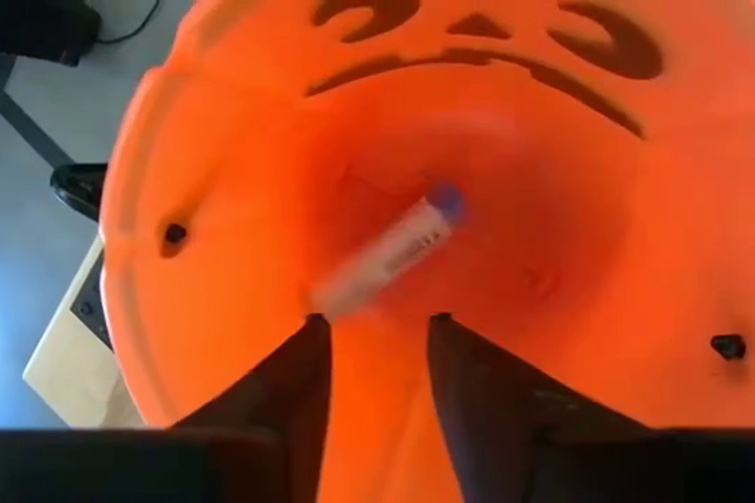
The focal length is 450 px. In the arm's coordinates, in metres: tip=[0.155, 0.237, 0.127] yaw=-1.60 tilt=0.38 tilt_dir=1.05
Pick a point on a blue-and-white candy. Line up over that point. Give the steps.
Blue-and-white candy: at (387, 252)
Going straight down, the gripper lands at: (446, 251)
Offset right in the image ≈ -0.027 m
Offset up in the image ≈ 0.001 m
Image right, in the arm's axes = (cos(yaw), sin(yaw)) = (cos(-1.60), sin(-1.60)) = (-0.029, -1.000)
Image up, in the arm's axes = (-sin(yaw), cos(yaw)) = (1.000, -0.029)
Move = offset right × image right + offset up × image up = -0.027 × (-0.029, -1.000) + 0.001 × (1.000, -0.029) = (0.002, 0.027) m
Goal = tip + move = (0.155, 0.237) + (0.002, 0.027) = (0.157, 0.264) m
Distance to move = √(0.002² + 0.027²) = 0.027 m
Lined up before moving (within 0.02 m)? 0.027 ≥ 0.02, so no
